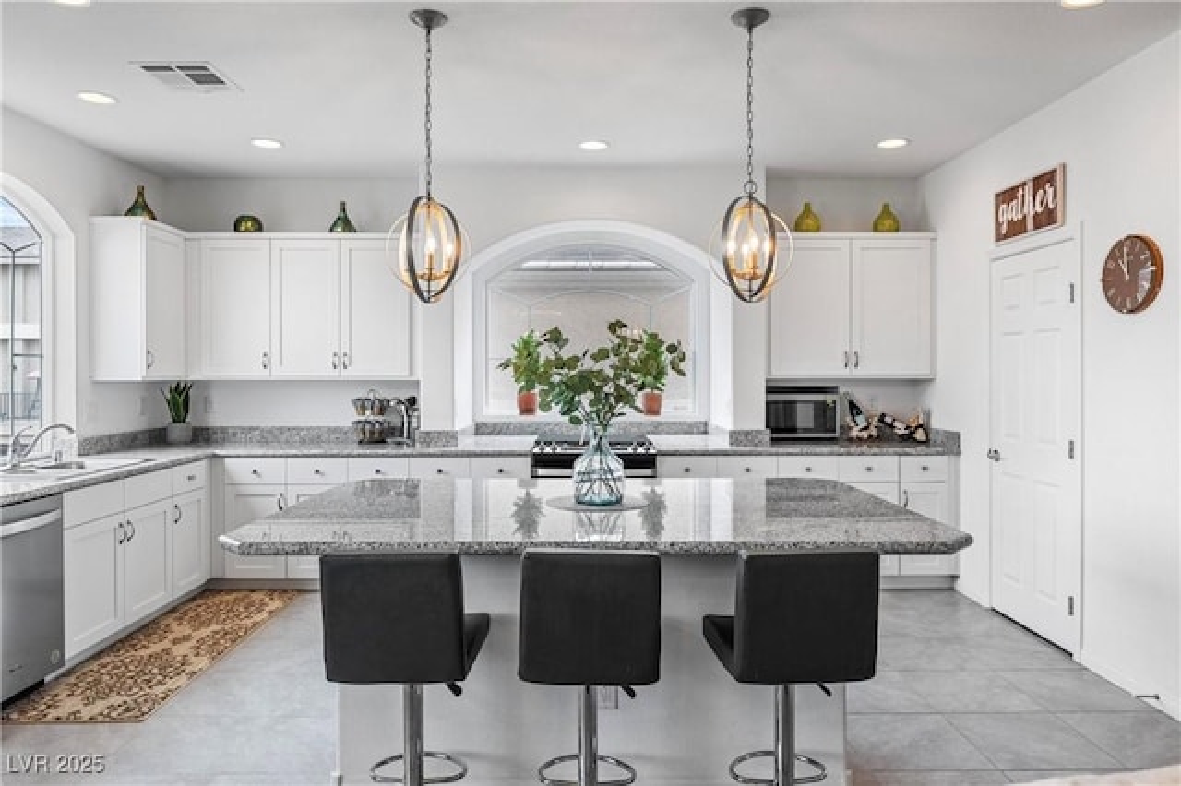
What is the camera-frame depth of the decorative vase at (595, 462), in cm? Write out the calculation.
Edges: (598, 426), (600, 507)
True span parallel to the image plane ≈ 28.1 cm
Span in the image = √((600 - 598)² + (507 - 426)²) = 81 px
Focal length ≈ 850 px
Distance from the camera = focal length · true span / span in the image = 850 · 28.1 / 81 = 294.9 cm
